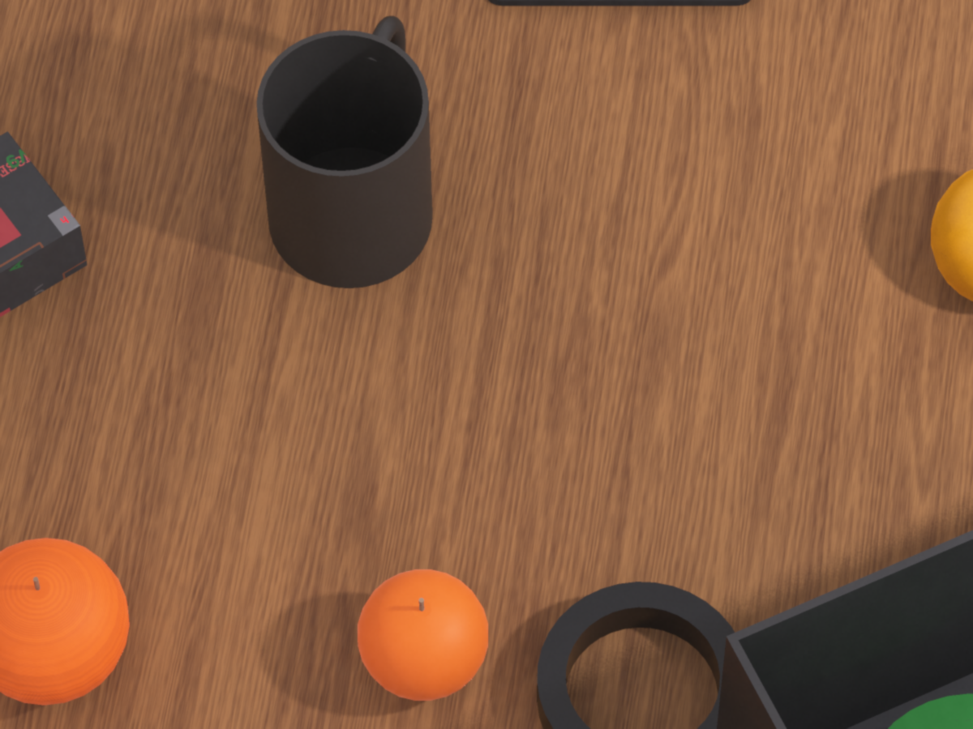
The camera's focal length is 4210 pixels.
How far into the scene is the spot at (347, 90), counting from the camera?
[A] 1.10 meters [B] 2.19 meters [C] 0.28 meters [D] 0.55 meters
[B]
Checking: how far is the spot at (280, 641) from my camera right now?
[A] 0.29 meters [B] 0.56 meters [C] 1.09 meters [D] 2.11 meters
[D]
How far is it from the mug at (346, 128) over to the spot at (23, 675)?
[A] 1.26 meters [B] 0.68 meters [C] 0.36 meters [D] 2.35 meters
[C]
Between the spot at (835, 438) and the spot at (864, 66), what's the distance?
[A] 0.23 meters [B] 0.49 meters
[A]
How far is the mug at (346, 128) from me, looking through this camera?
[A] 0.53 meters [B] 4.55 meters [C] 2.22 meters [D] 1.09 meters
[C]
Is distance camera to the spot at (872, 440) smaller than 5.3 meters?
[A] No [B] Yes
[B]
